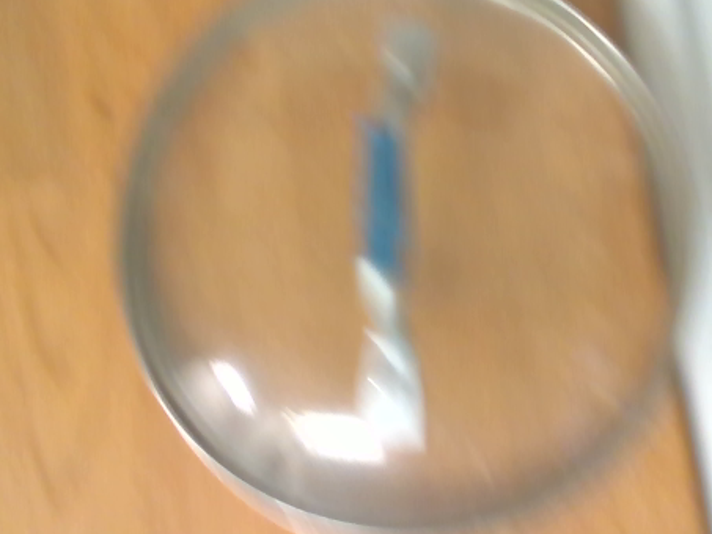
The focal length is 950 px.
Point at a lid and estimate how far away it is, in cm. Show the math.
Position in the image: (406, 203)
Edges: (131, 183), (673, 298)
Span in pixels = sqrt((673 - 131)**2 + (298 - 183)**2) = 554 px
Actual span ~ 16.0 cm
Depth = focal length * actual span / span in pixels = 950 * 16.0 / 554 = 27.4 cm
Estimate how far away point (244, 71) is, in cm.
28.4
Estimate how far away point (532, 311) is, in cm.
27.3
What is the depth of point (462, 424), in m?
0.270
